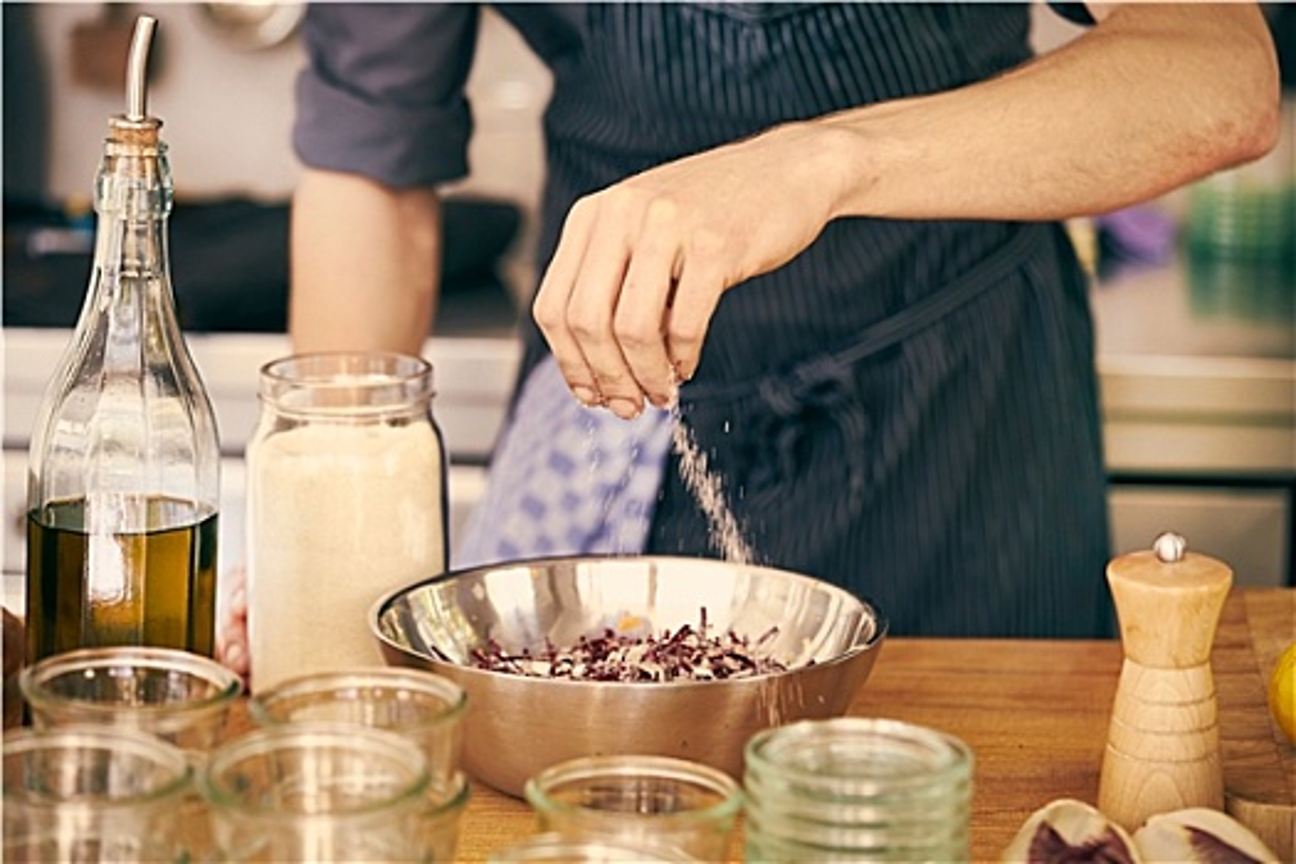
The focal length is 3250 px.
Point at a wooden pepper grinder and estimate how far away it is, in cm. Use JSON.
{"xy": [1163, 685], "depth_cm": 135.3}
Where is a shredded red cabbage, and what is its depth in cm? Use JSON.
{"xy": [640, 657], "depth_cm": 145.0}
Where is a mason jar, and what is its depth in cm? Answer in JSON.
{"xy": [339, 507], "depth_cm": 148.2}
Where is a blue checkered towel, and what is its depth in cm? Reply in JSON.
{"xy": [566, 480], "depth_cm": 192.5}
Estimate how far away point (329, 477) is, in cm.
147.8
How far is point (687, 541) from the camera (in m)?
1.94
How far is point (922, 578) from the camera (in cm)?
196.7
